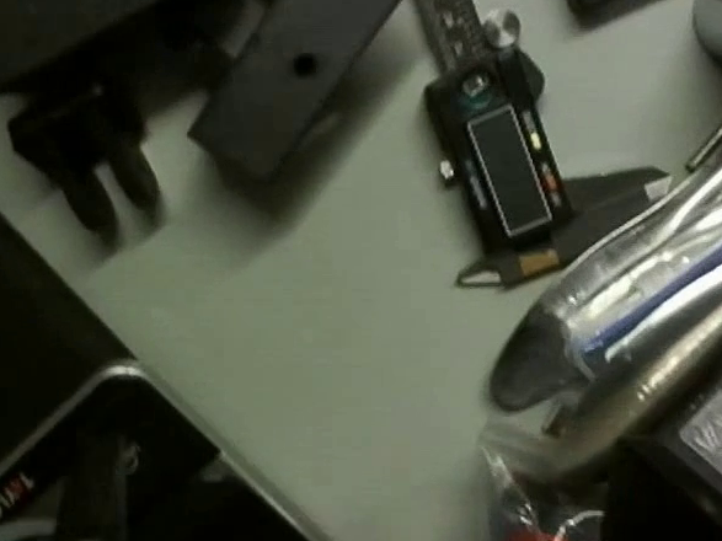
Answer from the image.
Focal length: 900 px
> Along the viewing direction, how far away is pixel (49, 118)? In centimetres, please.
28.7 centimetres, roughly.
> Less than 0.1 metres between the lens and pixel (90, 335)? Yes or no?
no
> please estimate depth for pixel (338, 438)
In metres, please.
Its depth is about 0.346 metres.
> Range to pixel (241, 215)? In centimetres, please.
32.4 centimetres.
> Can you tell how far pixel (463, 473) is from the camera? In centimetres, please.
Maybe 35.1 centimetres.
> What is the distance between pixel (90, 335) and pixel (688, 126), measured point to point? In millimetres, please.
The distance is about 215 millimetres.
